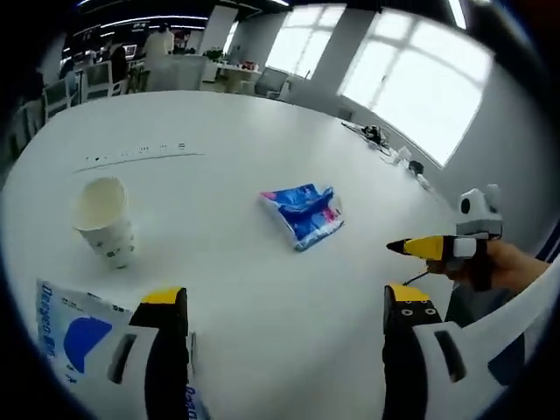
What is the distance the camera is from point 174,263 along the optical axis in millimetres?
172

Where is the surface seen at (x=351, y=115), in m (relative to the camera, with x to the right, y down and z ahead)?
(0.888, -1.255, 2.165)

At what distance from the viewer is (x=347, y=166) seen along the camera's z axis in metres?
0.558

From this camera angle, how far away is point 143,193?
21.5cm

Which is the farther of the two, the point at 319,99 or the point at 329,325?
the point at 319,99

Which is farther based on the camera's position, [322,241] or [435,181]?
[435,181]

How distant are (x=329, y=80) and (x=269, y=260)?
2.945 metres

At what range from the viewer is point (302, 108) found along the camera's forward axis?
3.334 feet

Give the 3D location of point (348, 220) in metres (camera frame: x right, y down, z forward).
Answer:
(0.124, 0.024, 0.350)

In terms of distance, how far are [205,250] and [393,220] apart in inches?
17.45

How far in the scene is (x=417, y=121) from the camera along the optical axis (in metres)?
1.532

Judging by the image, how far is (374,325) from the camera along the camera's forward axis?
19.9 centimetres

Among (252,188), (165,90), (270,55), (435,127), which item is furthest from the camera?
(270,55)

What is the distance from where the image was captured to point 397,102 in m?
1.654

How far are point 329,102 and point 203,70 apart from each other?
195.2 cm

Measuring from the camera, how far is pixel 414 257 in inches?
13.67

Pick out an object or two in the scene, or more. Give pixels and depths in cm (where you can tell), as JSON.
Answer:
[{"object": "white table", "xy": [219, 131], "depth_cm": 42.5}, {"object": "paper cup", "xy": [105, 227]}, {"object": "office", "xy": [157, 61]}]

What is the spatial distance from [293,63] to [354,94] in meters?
1.668
